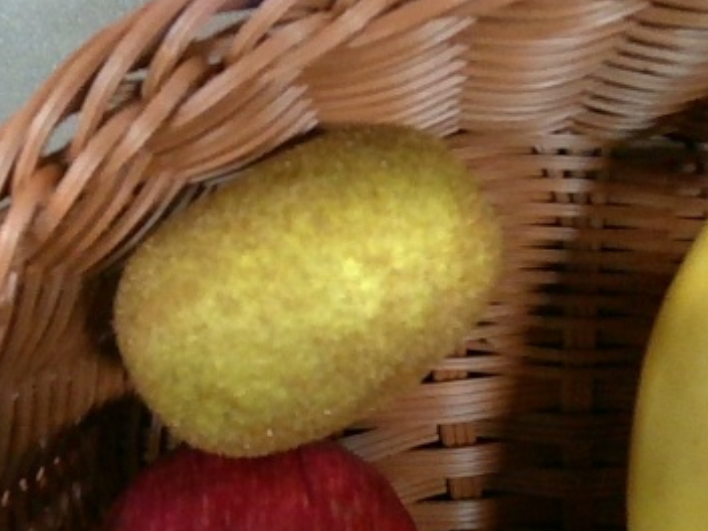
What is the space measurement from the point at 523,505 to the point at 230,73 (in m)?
0.138

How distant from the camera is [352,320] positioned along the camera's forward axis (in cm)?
11.4

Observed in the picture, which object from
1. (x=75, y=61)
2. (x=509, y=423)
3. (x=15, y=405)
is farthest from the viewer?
(x=509, y=423)

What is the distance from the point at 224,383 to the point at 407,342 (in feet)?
0.093

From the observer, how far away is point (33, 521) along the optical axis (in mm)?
153

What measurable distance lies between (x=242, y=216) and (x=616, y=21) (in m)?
0.065

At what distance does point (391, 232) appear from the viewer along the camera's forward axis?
0.115 m

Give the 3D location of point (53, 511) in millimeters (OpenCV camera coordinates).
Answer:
(-63, 52, 158)

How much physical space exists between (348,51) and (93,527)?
0.119 m

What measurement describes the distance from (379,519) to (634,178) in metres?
0.092

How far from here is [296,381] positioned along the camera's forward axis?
11.5 cm

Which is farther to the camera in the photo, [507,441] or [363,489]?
[507,441]

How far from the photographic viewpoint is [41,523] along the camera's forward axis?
0.155 m

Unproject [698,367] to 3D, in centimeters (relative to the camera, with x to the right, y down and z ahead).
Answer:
(6.0, 1.8, 13.9)

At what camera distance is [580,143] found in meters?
0.169

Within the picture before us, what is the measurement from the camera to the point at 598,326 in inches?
7.24

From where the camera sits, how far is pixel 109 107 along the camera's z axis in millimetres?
110

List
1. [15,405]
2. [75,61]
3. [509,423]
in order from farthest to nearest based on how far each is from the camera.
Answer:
[509,423], [15,405], [75,61]

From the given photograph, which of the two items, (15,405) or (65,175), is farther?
(15,405)

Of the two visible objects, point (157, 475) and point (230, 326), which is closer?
point (230, 326)

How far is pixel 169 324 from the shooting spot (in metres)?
0.116

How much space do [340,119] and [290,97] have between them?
13 mm

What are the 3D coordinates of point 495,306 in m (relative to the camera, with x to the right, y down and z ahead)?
(0.032, 0.010, 0.179)
